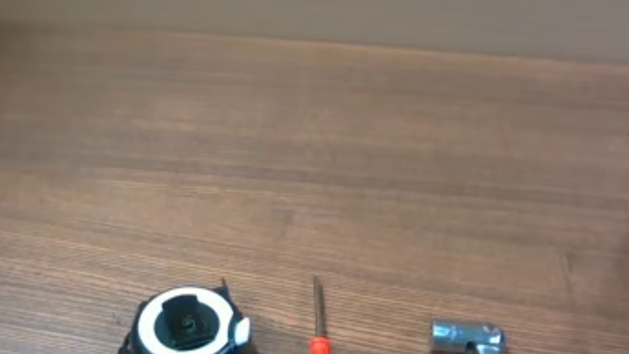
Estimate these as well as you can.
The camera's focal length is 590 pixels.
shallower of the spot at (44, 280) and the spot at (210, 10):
The spot at (44, 280)
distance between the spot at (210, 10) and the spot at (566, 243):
41.6 cm
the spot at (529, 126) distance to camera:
49.4 cm
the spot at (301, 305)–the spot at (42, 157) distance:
24.2 cm
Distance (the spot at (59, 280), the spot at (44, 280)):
0.9 cm
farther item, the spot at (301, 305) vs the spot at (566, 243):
The spot at (566, 243)
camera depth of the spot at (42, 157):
43.0 cm
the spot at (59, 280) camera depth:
32.5 cm
